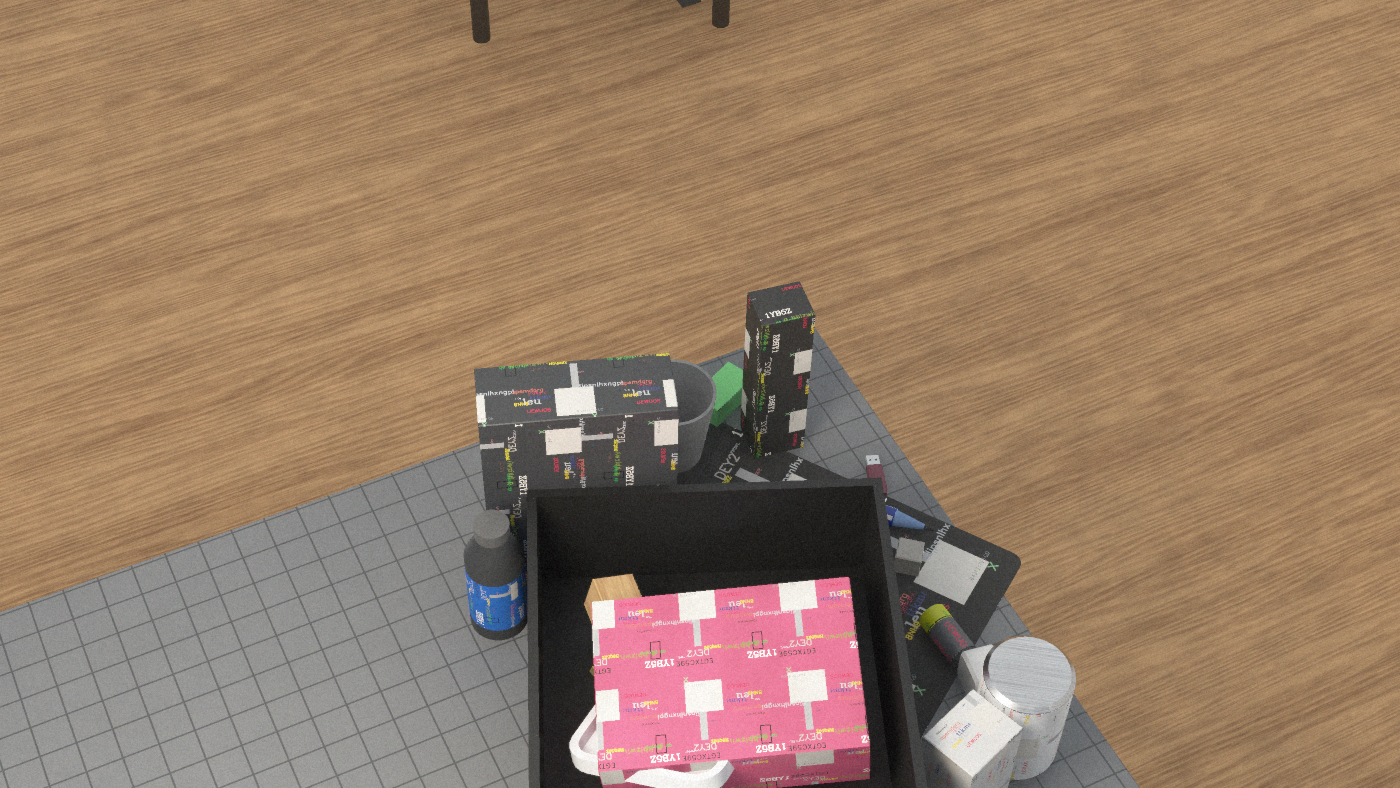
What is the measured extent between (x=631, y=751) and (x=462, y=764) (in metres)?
0.181

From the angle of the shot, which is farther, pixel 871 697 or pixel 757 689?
pixel 871 697

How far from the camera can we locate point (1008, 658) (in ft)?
5.481

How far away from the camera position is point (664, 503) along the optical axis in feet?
5.806

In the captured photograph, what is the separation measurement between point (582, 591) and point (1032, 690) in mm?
413

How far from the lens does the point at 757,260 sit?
2997 millimetres

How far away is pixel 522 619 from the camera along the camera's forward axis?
1798 mm

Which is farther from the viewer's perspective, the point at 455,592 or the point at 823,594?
the point at 455,592

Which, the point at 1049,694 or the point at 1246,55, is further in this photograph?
the point at 1246,55

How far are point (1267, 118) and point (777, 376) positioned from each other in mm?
1631

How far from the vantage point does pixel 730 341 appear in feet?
9.497

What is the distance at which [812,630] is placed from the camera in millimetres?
1662

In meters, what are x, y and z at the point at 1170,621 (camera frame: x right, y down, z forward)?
(0.585, 0.283, 2.604)

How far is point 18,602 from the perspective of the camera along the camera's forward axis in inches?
101.90

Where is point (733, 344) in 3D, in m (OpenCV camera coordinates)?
(0.046, -0.068, 2.891)

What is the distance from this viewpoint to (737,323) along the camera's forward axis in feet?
9.570

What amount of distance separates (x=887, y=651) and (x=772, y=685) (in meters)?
0.124
